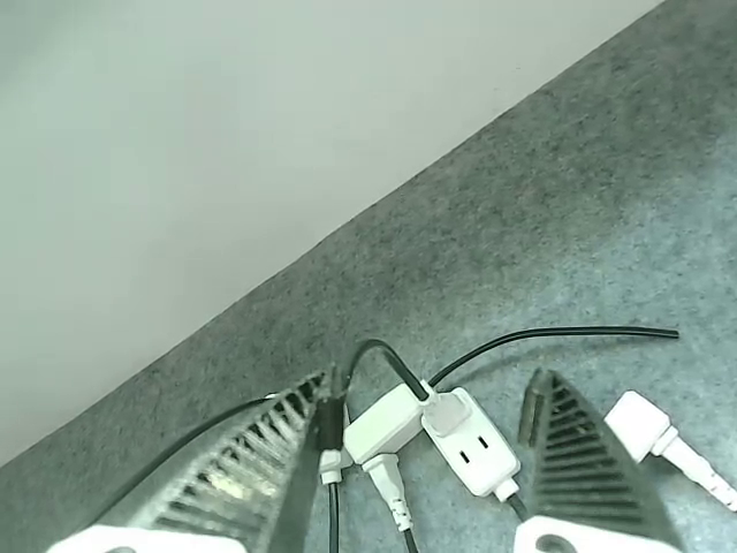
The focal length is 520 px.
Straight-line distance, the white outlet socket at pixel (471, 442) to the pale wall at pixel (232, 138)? 20.6 centimeters.
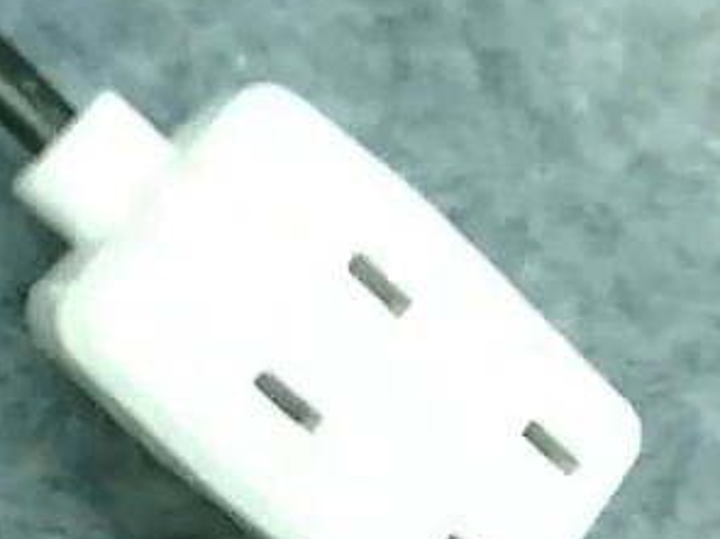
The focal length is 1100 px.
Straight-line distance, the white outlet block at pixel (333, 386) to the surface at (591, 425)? 2.2 centimeters.
